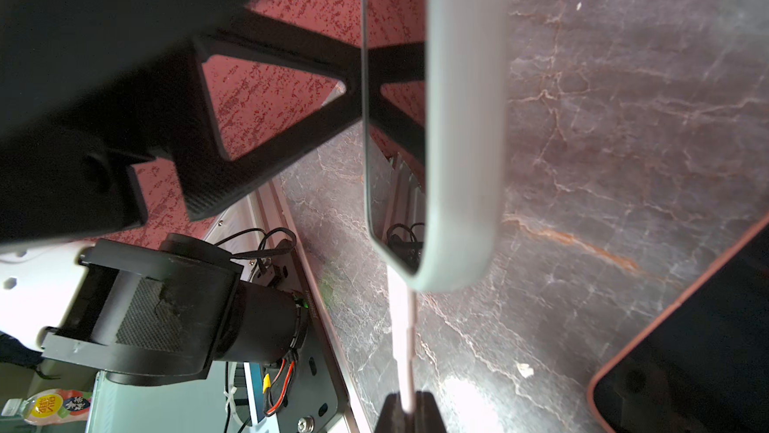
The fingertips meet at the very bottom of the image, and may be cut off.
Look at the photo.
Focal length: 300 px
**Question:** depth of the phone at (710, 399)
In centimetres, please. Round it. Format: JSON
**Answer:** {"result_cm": 12}

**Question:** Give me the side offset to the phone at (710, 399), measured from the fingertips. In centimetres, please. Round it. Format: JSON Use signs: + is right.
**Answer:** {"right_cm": 12}

